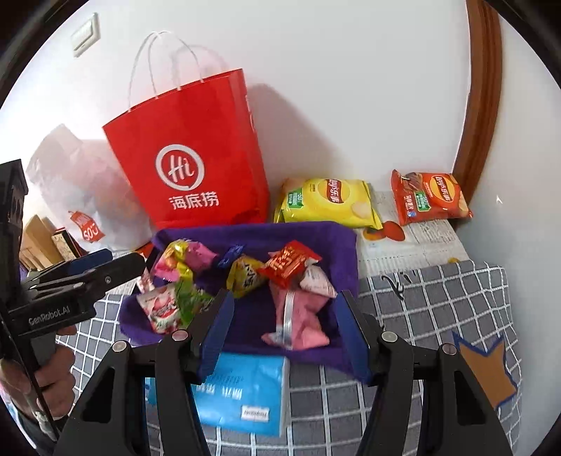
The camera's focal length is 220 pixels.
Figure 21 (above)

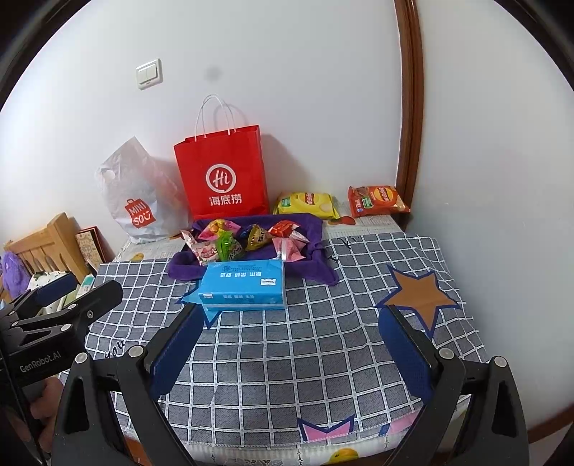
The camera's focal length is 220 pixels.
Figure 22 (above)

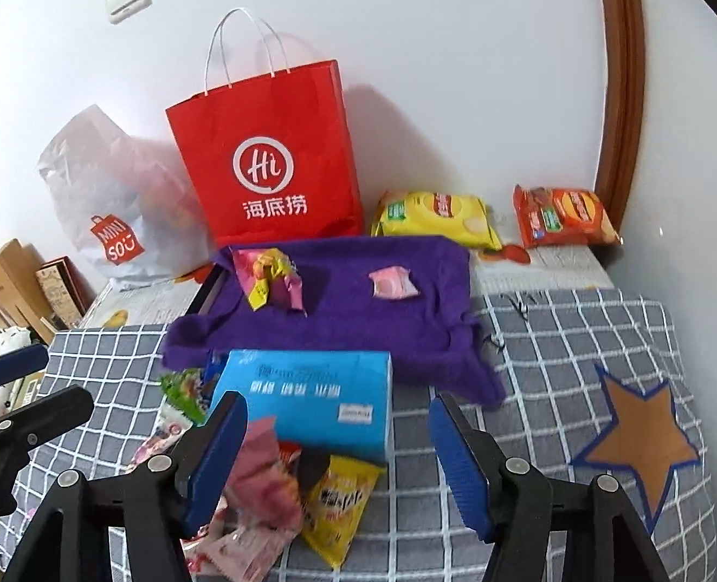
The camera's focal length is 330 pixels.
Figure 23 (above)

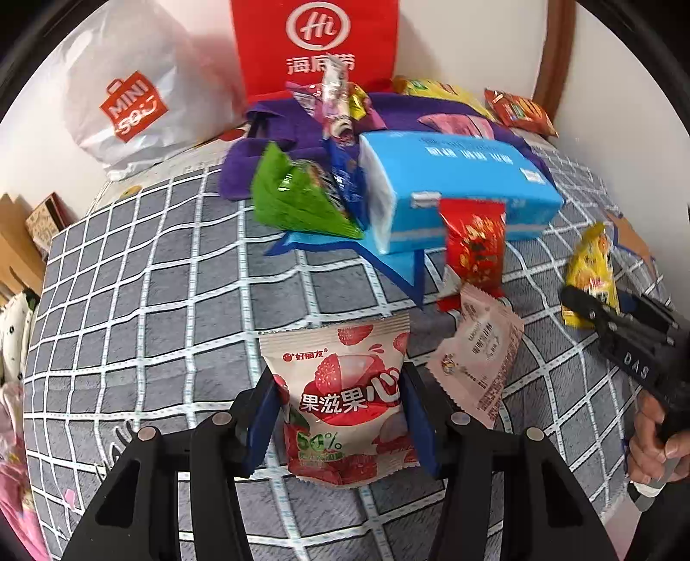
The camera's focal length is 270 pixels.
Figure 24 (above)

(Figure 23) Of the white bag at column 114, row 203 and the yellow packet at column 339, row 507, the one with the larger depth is the white bag.
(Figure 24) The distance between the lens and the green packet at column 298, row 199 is 6.3 inches.
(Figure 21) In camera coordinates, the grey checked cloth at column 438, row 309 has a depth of 9.6 inches.
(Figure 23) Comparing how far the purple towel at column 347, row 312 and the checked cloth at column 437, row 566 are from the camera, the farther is the purple towel.
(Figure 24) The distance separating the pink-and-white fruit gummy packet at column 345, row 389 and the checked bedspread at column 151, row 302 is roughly 6.3 inches.
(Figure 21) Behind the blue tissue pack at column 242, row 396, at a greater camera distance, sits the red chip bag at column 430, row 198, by 7.6 inches.
